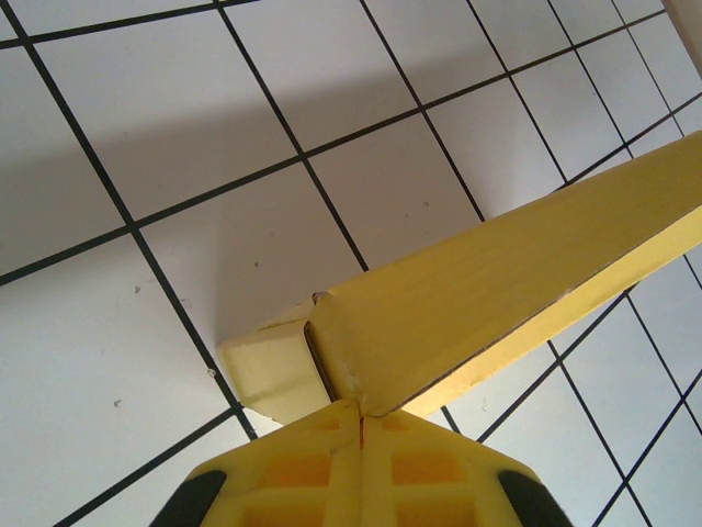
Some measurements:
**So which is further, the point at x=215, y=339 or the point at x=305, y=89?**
the point at x=305, y=89

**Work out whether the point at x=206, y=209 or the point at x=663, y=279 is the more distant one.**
the point at x=663, y=279

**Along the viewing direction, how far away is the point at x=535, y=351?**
297 millimetres

